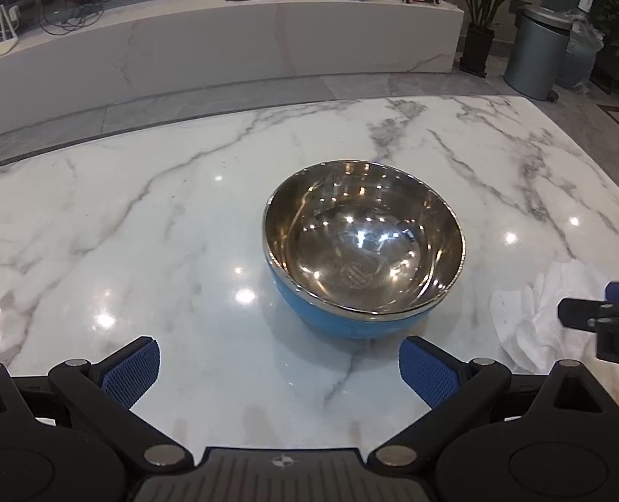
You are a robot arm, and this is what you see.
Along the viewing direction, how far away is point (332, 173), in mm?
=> 281 mm.
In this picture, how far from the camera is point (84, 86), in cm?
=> 113.2 cm.
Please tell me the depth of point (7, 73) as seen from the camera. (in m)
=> 0.960 m.
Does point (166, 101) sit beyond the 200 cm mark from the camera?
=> Nope.
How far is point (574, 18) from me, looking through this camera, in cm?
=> 143.7 cm.
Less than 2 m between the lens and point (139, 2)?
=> Yep.
